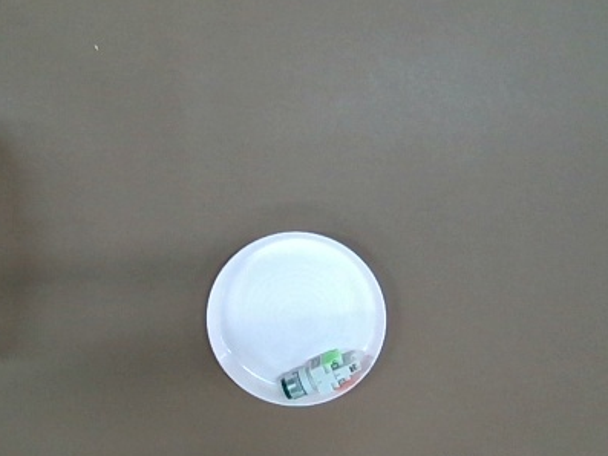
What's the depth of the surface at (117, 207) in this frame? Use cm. 61.5 cm.
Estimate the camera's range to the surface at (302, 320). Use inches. Looks like 24.4 in.
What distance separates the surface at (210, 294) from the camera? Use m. It's about 0.606 m away.
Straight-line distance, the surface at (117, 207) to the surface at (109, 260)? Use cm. Approximately 5.7 cm.
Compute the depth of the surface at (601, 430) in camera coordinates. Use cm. Around 62.7 cm.
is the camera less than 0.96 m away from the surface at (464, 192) yes
